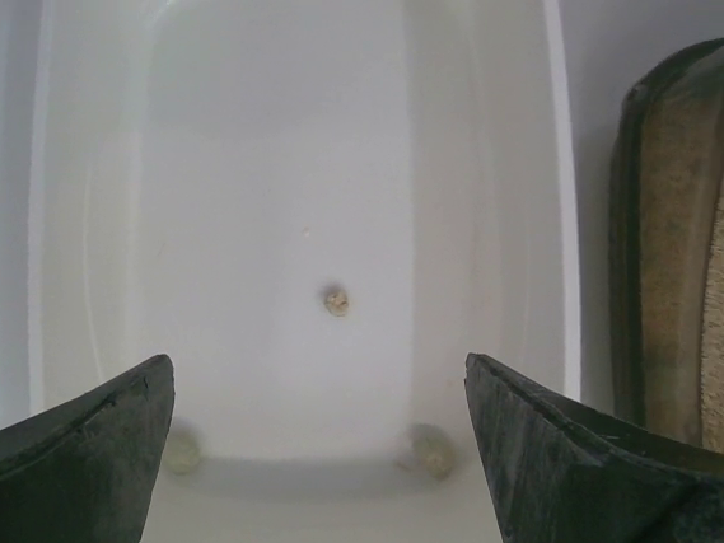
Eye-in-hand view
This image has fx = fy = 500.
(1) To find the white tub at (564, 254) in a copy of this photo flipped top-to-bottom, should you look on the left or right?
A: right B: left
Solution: A
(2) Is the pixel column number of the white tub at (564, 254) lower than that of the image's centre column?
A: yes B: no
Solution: B
